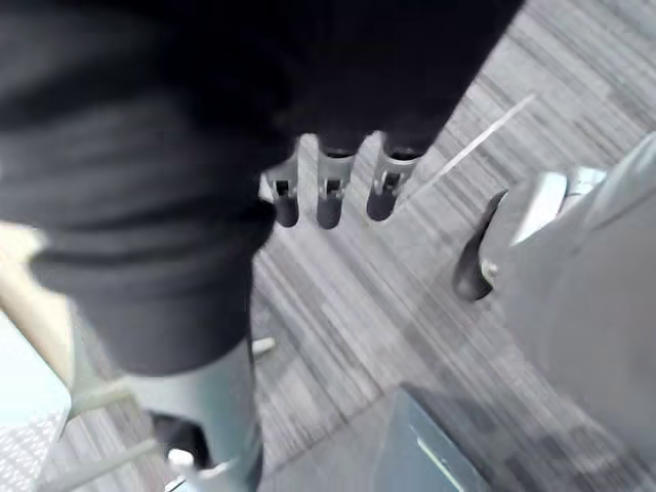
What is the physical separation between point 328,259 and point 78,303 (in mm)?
580

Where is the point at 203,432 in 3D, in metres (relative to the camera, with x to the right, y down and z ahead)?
(-0.023, 0.035, 0.062)

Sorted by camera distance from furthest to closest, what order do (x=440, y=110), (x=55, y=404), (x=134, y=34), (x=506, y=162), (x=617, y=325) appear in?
(x=506, y=162) → (x=55, y=404) → (x=617, y=325) → (x=440, y=110) → (x=134, y=34)

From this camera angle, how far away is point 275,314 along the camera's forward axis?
0.668 metres

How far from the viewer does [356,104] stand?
0.228 ft

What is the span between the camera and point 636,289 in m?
0.119

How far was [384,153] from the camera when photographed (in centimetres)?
11.9

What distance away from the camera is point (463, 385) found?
0.538 m

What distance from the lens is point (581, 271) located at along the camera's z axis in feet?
0.507

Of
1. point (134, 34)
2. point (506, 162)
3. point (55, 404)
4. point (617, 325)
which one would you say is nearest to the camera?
point (134, 34)

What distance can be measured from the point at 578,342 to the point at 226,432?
182mm

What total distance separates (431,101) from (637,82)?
648 millimetres

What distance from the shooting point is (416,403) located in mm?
552

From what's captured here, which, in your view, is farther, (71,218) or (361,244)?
(361,244)

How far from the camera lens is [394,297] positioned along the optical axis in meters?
0.583

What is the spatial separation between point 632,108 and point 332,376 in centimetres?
67.2

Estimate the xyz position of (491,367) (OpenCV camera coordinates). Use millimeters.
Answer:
(293, 183, 524)

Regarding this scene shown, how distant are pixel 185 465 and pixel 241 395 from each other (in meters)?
0.017

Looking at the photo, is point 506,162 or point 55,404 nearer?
point 55,404

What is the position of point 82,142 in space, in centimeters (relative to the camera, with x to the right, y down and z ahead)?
(-3.0, -1.5, 3.9)

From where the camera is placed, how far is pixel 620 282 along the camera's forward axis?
0.127 meters

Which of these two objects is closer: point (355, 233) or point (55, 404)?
point (55, 404)

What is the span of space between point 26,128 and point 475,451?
674 mm
